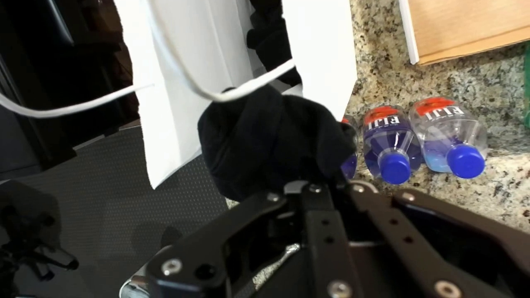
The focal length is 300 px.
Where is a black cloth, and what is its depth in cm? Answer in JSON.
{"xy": [275, 141], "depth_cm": 15.1}
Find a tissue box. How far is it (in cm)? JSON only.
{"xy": [455, 28], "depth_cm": 40.7}
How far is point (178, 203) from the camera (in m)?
1.84
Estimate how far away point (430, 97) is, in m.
0.44
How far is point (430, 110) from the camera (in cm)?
39.1
